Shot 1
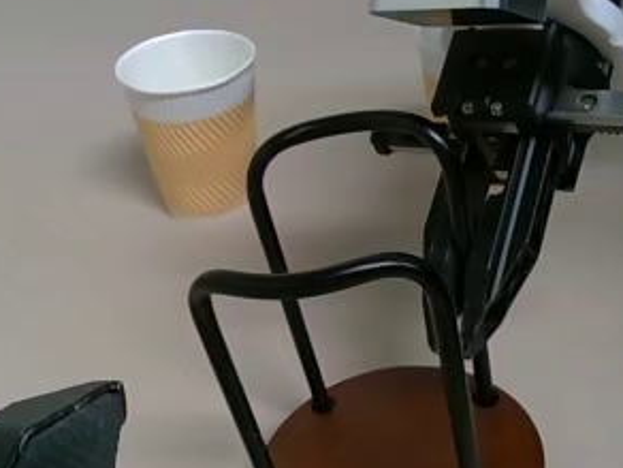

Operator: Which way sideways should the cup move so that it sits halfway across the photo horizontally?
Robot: right
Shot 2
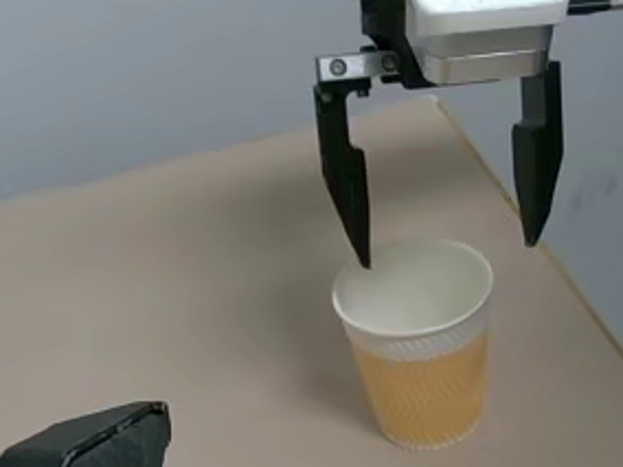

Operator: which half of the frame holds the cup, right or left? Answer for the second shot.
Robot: right
